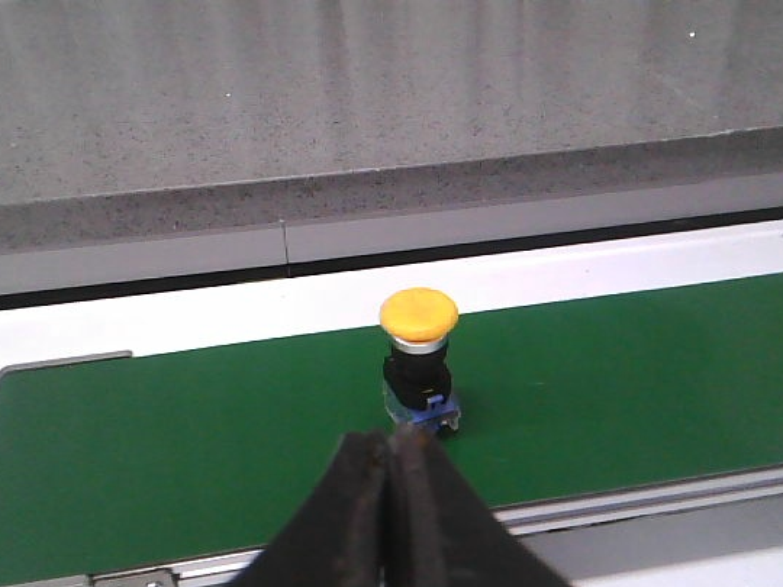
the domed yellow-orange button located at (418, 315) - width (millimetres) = 35
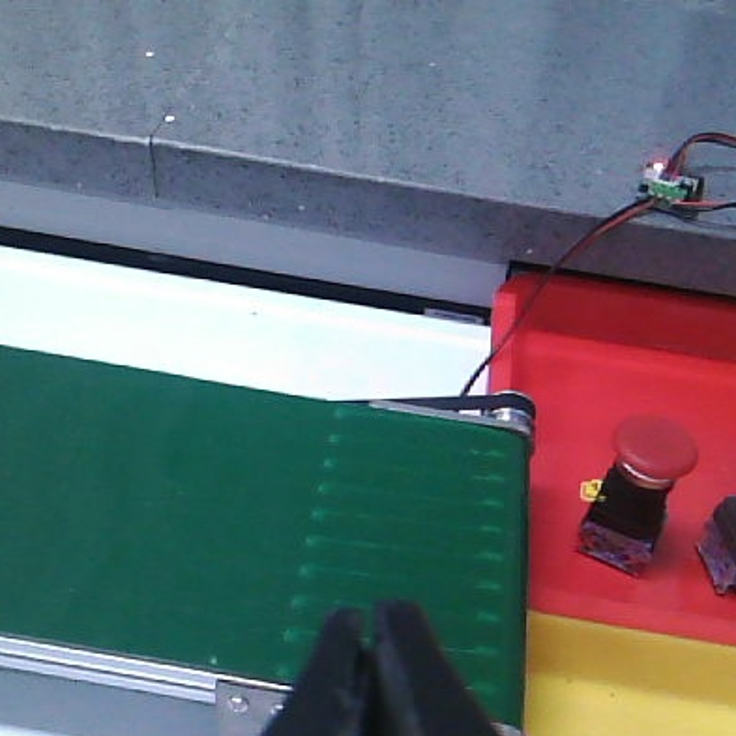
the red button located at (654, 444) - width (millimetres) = 36
